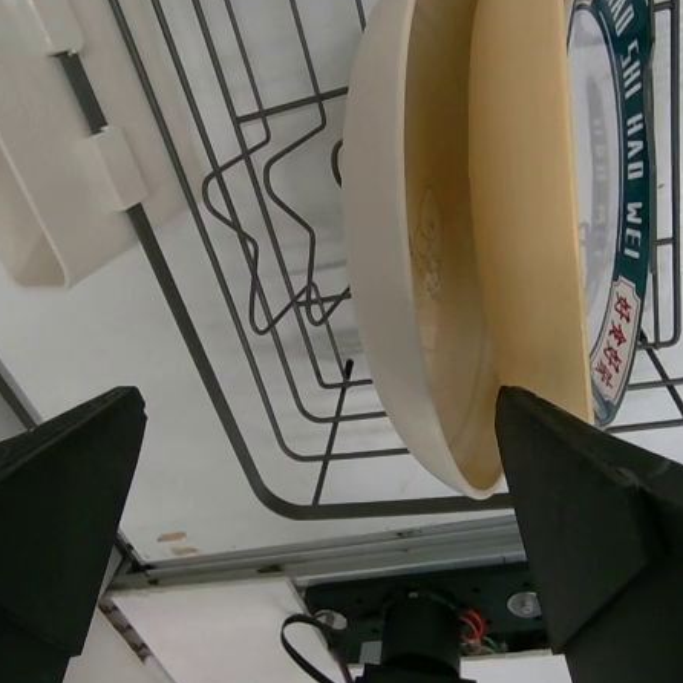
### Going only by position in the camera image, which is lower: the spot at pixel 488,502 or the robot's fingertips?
The spot at pixel 488,502 is lower in the camera image.

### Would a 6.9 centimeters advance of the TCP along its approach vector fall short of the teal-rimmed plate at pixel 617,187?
yep

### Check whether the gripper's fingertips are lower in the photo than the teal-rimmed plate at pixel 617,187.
Yep.

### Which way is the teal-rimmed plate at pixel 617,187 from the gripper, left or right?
That's right.

